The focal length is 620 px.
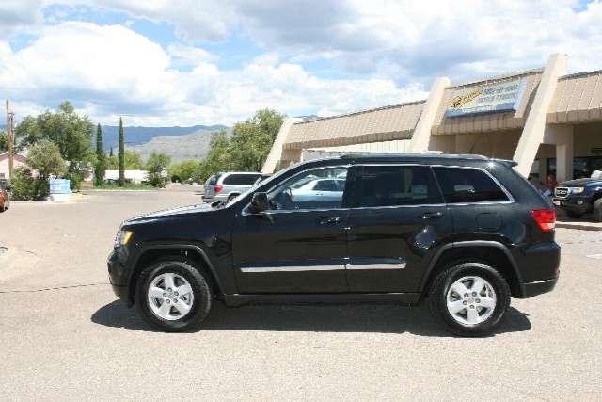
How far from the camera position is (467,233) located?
6.00 meters

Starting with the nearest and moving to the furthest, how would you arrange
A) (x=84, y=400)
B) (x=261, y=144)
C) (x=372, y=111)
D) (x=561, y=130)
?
1. (x=84, y=400)
2. (x=561, y=130)
3. (x=372, y=111)
4. (x=261, y=144)

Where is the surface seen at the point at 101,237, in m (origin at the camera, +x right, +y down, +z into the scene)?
(-4.95, 0.91, 15.45)

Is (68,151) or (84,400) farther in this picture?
(68,151)

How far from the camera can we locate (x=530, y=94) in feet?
85.0

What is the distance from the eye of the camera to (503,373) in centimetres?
491

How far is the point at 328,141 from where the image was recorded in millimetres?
39500

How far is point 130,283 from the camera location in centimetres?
630

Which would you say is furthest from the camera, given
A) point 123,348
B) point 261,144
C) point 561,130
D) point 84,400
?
point 261,144

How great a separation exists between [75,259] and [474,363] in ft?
27.9

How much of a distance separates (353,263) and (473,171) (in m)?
1.54

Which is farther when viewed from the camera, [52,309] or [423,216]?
[52,309]

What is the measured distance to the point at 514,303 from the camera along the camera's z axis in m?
7.40

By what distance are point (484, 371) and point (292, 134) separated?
40.9 meters

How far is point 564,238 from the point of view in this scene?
14.6m

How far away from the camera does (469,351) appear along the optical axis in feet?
18.1

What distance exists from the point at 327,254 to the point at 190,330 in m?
1.57

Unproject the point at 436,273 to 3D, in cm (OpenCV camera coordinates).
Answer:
(133, 71, 611)

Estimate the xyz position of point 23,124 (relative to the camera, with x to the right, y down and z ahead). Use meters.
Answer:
(-33.86, -9.28, 75.94)

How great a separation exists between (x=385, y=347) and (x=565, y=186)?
15.0 m

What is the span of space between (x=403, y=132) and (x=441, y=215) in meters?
27.3

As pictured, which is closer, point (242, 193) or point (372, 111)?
point (242, 193)

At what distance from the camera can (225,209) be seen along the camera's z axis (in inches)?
243
